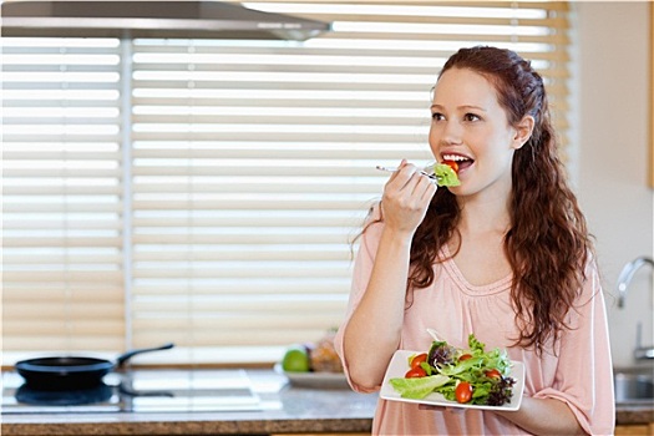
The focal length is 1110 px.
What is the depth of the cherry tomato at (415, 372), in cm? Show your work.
Edges: (404, 376), (426, 372)
Physical size ≈ 3.5 cm
Apparent size = √((426 - 404)² + (376 - 372)²) = 22 px
Distance from the camera = focal length × physical size / apparent size = 1110 × 3.5 / 22 = 176.6 cm
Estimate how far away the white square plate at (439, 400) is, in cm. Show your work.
Edges: (383, 375), (525, 389)
Physical size ≈ 22.4 cm
Apparent size = √((525 - 383)² + (389 - 375)²) = 143 px
Distance from the camera = focal length × physical size / apparent size = 1110 × 22.4 / 143 = 173.9 cm
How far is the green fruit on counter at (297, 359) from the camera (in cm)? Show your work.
Edges: (281, 361), (310, 361)
Physical size ≈ 8.1 cm
Apparent size = 310 - 281 = 29 px
Distance from the camera = focal length × physical size / apparent size = 1110 × 8.1 / 29 = 310.0 cm
